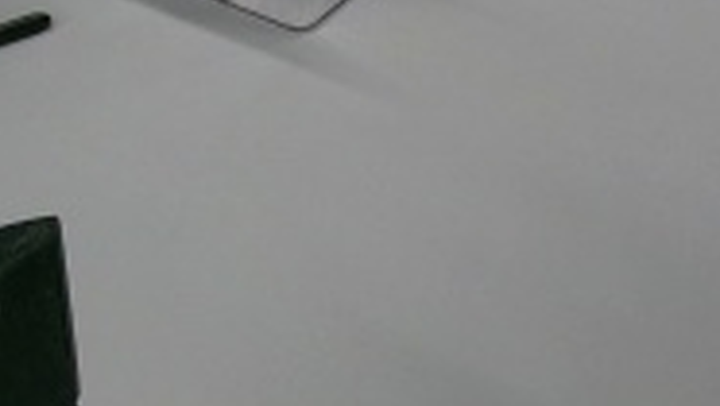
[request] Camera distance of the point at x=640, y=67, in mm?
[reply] 287 millimetres
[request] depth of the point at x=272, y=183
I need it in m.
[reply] 0.269 metres
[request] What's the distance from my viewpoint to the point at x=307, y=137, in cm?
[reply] 28.1 centimetres
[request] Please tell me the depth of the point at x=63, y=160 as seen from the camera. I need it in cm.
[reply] 28.7 centimetres
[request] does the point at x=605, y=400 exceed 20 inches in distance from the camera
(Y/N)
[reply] N
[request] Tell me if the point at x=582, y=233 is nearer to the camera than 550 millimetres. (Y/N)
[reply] Y
